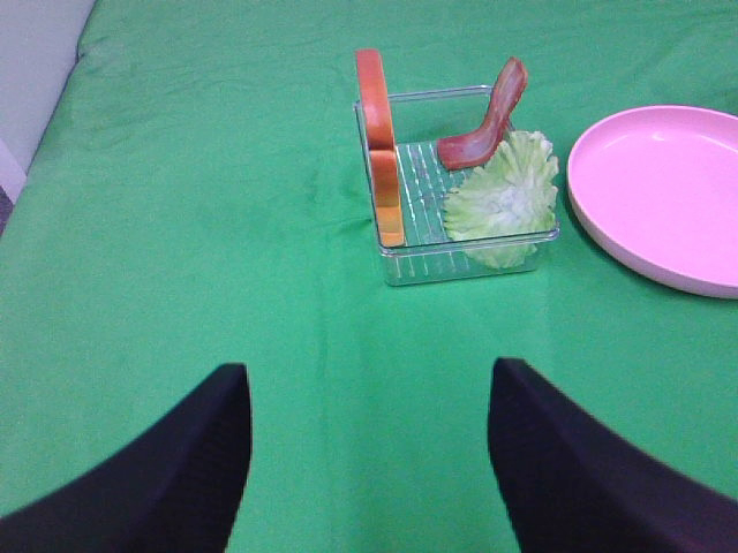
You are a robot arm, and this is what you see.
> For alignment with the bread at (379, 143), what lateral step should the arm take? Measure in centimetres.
Roughly 1.3 centimetres right for the bread at (379, 143).
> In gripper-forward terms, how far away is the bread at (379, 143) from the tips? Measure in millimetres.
Around 283 millimetres forward.
